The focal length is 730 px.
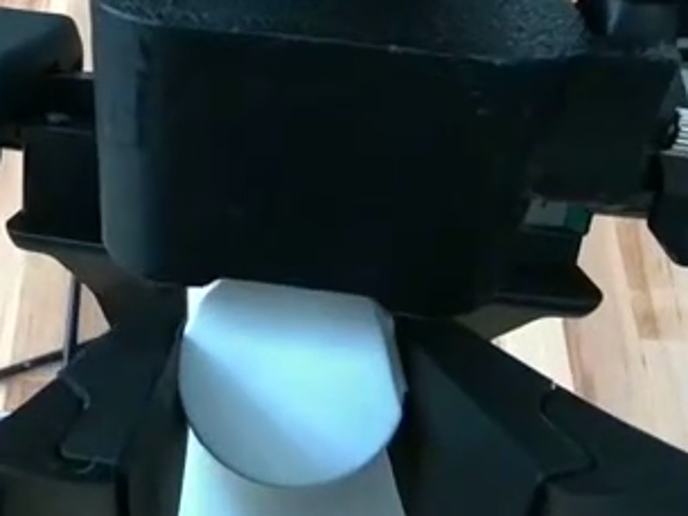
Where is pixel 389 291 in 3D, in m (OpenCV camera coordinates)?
(0.005, 0.004, 0.087)

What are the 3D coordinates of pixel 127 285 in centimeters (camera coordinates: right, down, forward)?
(-4.4, 0.6, 14.3)

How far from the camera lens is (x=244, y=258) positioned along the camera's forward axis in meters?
0.085

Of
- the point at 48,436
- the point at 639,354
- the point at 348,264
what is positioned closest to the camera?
the point at 48,436

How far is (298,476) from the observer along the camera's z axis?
0.090 meters

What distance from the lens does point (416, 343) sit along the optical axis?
0.297 ft

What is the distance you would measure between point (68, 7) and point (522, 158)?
1.497 ft

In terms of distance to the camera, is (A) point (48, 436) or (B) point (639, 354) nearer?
(A) point (48, 436)

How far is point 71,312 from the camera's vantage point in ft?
1.248

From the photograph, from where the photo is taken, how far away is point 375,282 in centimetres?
8.7

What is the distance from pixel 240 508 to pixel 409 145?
0.057 m

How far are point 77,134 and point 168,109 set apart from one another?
0.066 m

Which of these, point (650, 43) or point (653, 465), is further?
point (650, 43)

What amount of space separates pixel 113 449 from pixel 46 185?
0.277 ft

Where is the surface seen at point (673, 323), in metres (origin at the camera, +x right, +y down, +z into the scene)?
(0.189, 0.037, 0.468)

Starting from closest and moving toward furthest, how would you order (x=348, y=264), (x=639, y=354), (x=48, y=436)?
1. (x=48, y=436)
2. (x=348, y=264)
3. (x=639, y=354)

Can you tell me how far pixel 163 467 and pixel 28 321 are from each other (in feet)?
1.087

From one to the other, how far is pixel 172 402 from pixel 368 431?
0.024 m

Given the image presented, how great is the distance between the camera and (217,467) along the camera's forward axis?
0.099 metres

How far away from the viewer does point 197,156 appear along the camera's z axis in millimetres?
76

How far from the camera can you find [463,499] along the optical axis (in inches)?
3.17

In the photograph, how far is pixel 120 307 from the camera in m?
0.150
